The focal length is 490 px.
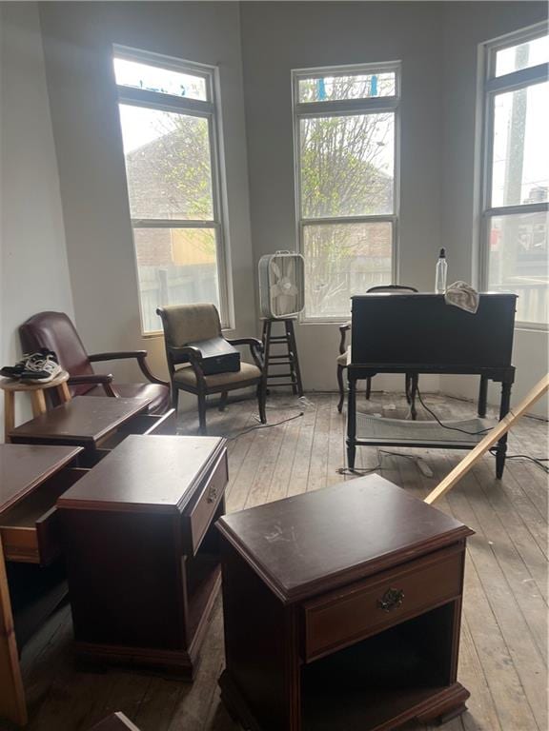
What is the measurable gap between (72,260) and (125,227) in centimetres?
46

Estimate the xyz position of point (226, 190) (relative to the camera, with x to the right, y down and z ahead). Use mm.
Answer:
(-405, -1471, 4117)

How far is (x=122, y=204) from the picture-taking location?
11.8ft

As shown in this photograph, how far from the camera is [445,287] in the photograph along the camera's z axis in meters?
2.88

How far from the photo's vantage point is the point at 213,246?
4215 millimetres

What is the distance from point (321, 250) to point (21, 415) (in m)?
2.80

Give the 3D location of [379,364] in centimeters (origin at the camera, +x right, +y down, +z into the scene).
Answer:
(58, -1, 271)

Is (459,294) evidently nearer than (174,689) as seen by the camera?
No

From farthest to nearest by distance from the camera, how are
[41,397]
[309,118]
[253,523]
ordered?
1. [309,118]
2. [41,397]
3. [253,523]

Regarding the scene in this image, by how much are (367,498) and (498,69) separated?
3.74 m

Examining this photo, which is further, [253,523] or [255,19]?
[255,19]

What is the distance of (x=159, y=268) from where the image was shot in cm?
392

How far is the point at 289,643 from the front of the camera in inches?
42.4

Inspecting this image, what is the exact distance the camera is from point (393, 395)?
4402 mm

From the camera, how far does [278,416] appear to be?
12.9 feet

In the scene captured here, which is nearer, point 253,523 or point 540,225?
point 253,523

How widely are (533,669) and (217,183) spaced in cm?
385

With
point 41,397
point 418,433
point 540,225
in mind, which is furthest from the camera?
point 540,225

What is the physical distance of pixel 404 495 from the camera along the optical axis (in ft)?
4.74

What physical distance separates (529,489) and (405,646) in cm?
151

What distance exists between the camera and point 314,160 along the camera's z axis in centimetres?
425

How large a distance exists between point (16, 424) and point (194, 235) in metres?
2.15

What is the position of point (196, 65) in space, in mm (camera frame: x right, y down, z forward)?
(-614, -2375, 3867)
